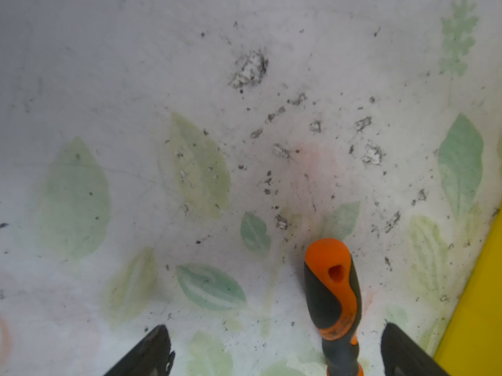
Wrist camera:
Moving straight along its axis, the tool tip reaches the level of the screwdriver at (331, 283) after 1.5cm.
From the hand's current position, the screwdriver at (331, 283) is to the right.
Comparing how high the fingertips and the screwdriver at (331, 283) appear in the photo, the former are lower.
